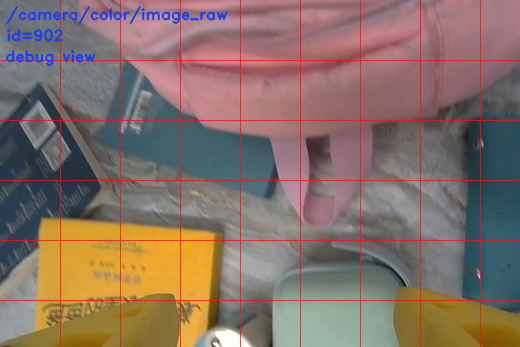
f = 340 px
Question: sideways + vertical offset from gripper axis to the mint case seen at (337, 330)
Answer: Right: 0.028m and down: 0.073m.

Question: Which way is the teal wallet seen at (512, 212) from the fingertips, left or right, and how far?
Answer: Right: 0.125m.

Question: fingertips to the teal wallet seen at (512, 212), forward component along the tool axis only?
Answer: About 0.088m.

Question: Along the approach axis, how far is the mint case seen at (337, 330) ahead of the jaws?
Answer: About 0.054m.

